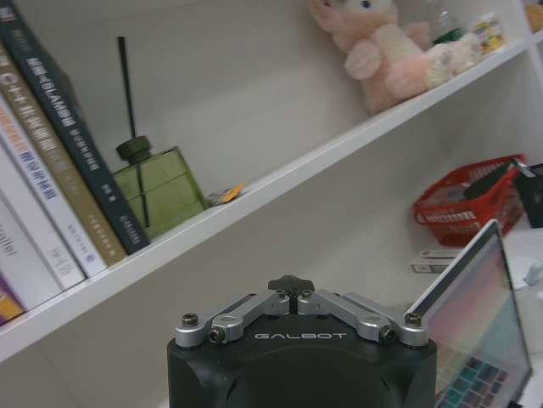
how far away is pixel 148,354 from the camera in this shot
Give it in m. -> It's about 0.479 metres away.
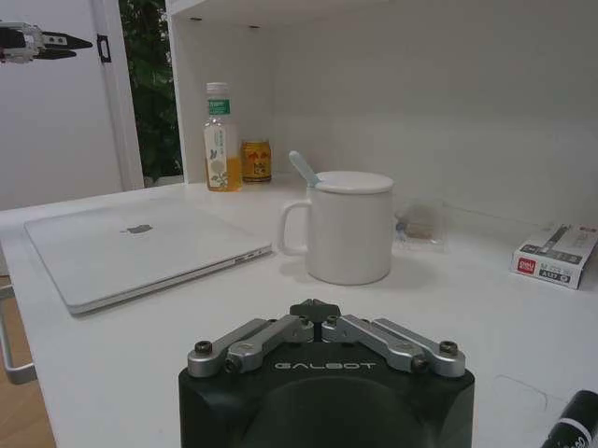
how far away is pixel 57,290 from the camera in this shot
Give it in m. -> It's about 0.340 metres away.
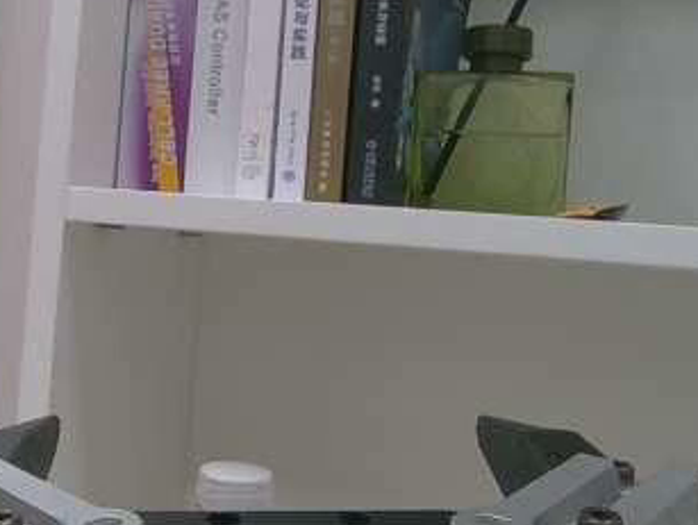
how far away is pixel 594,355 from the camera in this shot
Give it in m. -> It's about 0.648 metres away.
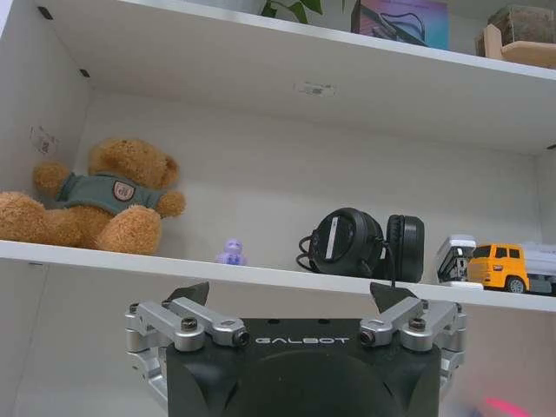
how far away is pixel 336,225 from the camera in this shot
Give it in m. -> It's about 0.468 metres away.
